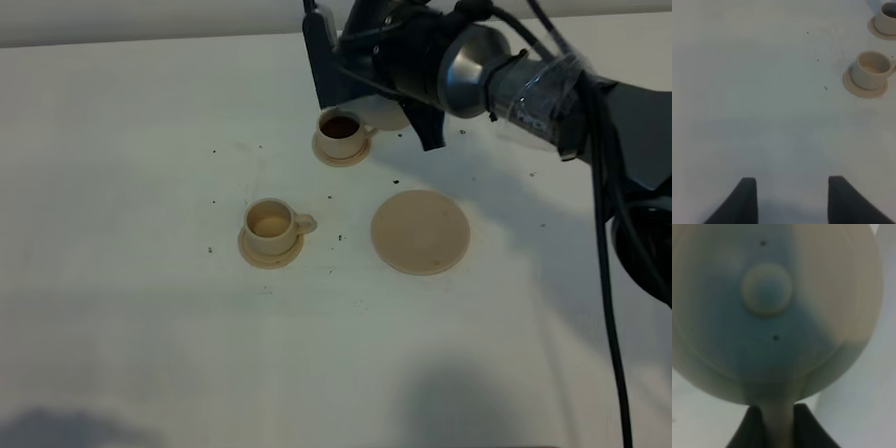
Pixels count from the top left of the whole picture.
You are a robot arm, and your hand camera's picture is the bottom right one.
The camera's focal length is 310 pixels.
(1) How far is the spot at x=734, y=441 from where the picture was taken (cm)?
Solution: 9
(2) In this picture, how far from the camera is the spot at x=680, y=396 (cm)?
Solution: 25
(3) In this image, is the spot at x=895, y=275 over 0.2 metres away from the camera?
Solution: yes
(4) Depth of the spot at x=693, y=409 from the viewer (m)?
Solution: 0.27
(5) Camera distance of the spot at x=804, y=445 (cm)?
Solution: 9
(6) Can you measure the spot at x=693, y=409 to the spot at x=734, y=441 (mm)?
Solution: 195
